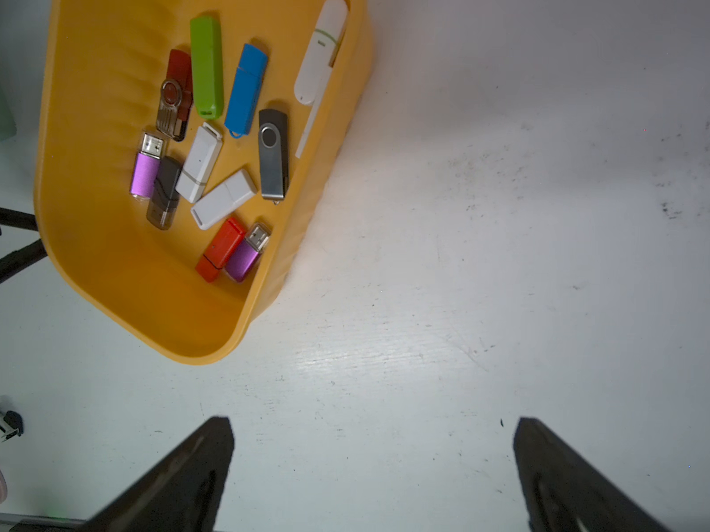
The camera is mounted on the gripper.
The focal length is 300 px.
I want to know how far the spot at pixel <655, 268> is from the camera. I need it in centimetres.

Roughly 16.7 centimetres.

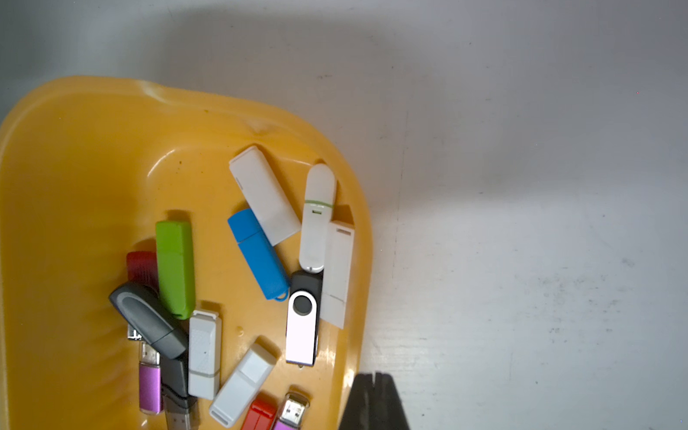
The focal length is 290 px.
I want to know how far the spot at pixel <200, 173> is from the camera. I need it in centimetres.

Roughly 18.2 centimetres.

